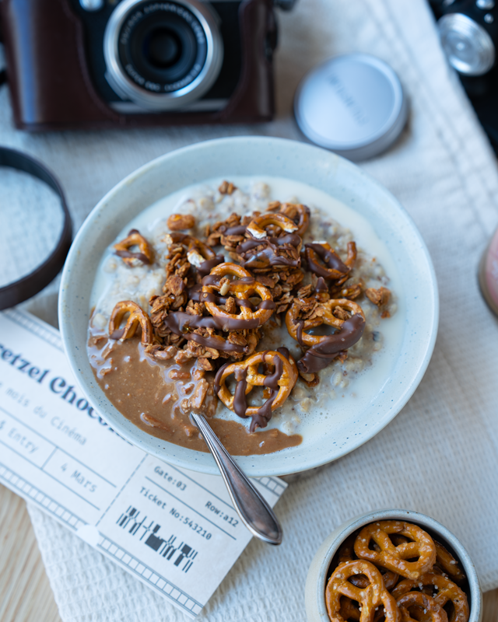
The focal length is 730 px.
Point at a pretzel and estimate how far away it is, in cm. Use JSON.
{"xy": [257, 379], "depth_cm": 28.8}
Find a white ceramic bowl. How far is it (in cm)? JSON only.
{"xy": [261, 165], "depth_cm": 33.7}
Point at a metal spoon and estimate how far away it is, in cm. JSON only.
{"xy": [241, 489], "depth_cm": 28.2}
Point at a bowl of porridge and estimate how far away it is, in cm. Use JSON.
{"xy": [249, 305], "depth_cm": 28.9}
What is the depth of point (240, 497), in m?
0.280
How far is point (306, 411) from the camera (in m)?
0.302
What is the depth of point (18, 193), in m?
0.374
